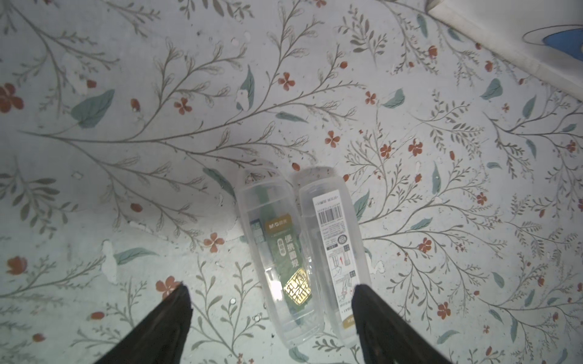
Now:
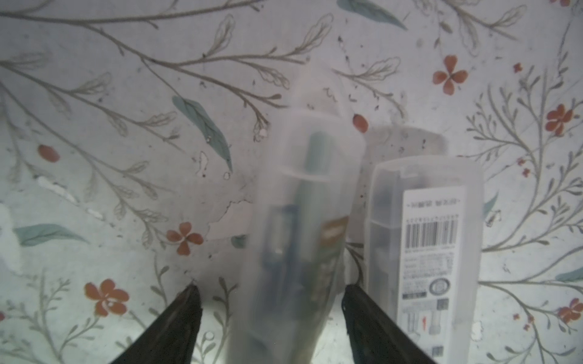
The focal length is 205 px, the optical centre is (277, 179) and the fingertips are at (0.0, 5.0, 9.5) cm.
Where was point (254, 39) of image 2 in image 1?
[240, 136]
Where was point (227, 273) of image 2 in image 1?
[240, 258]
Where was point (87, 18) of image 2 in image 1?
[158, 138]
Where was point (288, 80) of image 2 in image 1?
[258, 152]
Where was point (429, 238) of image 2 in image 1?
[330, 217]
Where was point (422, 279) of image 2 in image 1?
[333, 237]
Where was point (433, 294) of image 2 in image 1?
[340, 244]
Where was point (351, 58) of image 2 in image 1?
[286, 138]
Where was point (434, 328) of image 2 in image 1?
[346, 261]
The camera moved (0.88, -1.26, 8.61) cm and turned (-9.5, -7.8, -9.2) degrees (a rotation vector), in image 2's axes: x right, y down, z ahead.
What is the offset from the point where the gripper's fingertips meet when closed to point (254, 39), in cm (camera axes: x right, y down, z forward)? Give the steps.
Same point in image 1: (240, 136)
Lens distortion: small
With the camera's turn undone = (240, 136) rotated by (9.5, 7.8, 9.2) degrees = (277, 96)
Parallax in y = 96 - 39 = 57 px
Pixels from centre = 96 - 179 = -83 px
Depth = (focal length * move down - pixels from centre * move ahead) / parallax = (205 * (-1.26) - (-83) * 8.61) / 57 = (-258.3 - (-714.63)) / 57 = 456.33 / 57 = 8.0 cm
Right of the camera ≈ -0.9 cm
Down from the camera ≈ -5.2 cm
From the fingertips = (right, down, depth) - fingertips = (-0.9, -5.2, 8.0) - (0.0, 5.0, 9.5) = (-0.9, -10.2, -1.5) cm
Between the fingers? no
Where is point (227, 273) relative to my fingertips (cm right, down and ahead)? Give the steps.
Same point in image 1: (240, 258)
Lens distortion: small
With the camera's turn undone = (240, 258) rotated by (9.5, 7.8, 9.2) degrees = (261, 216)
Parallax in y = 216 - 273 = -57 px
Pixels from centre = 216 - 179 = 37 px
Depth = (focal length * move down - pixels from centre * move ahead) / parallax = (205 * (-1.26) - 37 * 8.61) / (-57) = (-258.3 - 318.57) / (-57) = -576.87 / (-57) = 10.1 cm
Right of the camera ≈ -2.4 cm
Down from the camera ≈ 4.4 cm
From the fingertips = (right, down, depth) - fingertips = (-2.4, 4.4, 10.1) - (0.0, 5.0, 9.5) = (-2.4, -0.6, 0.6) cm
Between the fingers? maybe
